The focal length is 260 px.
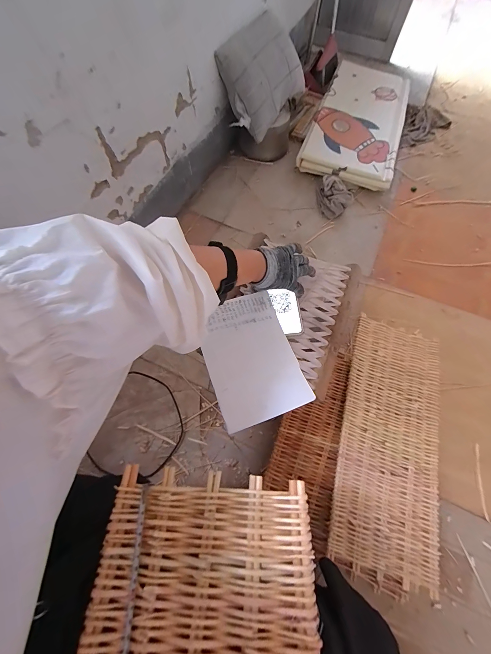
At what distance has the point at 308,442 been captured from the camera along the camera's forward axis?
639 millimetres

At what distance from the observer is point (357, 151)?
1.050 meters

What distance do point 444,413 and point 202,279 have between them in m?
0.812

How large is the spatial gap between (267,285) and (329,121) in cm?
107.9

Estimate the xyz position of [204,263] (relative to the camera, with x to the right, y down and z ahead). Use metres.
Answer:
(-0.056, -0.087, 0.363)

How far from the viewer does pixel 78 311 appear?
0.197 metres

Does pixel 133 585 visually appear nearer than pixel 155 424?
Yes

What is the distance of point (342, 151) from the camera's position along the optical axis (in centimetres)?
104.5

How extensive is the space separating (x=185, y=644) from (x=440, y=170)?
155.3cm

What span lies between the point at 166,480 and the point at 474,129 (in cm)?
177.7

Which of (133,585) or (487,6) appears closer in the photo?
(133,585)

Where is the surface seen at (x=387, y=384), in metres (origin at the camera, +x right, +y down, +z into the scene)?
(0.364, 0.147, 0.679)

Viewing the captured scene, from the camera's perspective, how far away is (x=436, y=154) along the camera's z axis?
3.753 ft

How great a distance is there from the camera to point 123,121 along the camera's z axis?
638 millimetres

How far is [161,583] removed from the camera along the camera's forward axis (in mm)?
283

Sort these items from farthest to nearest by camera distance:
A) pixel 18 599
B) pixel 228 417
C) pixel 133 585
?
pixel 228 417 > pixel 133 585 > pixel 18 599

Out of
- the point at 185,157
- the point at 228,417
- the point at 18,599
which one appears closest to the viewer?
the point at 18,599

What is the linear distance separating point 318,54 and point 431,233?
3.394 feet

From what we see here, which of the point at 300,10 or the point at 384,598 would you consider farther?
the point at 300,10

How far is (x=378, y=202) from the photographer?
1.061m

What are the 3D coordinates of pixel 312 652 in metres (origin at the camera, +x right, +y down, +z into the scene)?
(0.063, 0.309, 0.251)

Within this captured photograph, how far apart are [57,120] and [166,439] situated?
741 millimetres

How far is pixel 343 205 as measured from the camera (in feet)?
3.273
